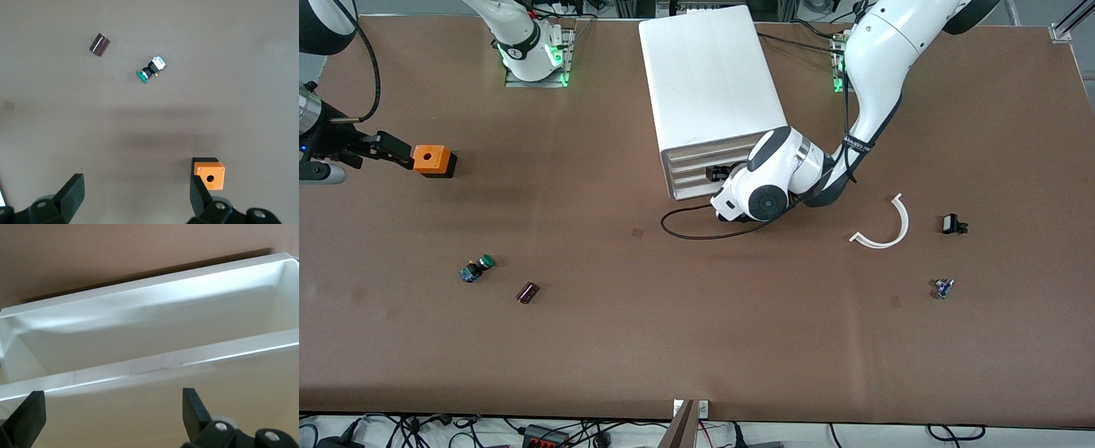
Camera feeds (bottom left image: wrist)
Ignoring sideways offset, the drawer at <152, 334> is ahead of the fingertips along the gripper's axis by 72 millimetres.
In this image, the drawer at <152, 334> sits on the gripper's right.
